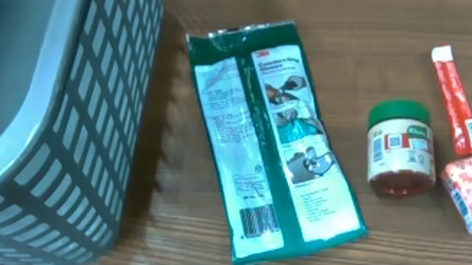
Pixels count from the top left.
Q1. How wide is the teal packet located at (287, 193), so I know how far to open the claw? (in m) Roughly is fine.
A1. Approx. 0.12 m

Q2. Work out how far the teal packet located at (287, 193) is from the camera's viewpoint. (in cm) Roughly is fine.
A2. Approx. 49 cm

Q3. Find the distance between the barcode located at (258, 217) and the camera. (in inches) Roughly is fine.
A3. Approx. 19 in

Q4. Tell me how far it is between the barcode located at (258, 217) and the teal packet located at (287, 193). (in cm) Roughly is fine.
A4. Approx. 4 cm

